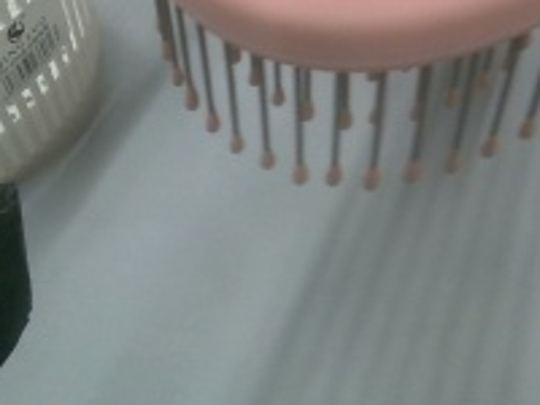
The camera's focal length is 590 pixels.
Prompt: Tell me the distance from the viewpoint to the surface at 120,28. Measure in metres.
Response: Close to 0.285 metres.

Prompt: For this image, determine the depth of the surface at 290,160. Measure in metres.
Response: The camera is 0.252 metres from the surface at 290,160.

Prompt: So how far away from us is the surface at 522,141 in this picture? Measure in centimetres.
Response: Approximately 26.3 centimetres.

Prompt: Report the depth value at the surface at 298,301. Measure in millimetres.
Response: Somewhere near 222 millimetres.

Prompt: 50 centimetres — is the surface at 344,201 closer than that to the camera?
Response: Yes.

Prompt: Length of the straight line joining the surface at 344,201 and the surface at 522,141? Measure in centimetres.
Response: 8.6 centimetres

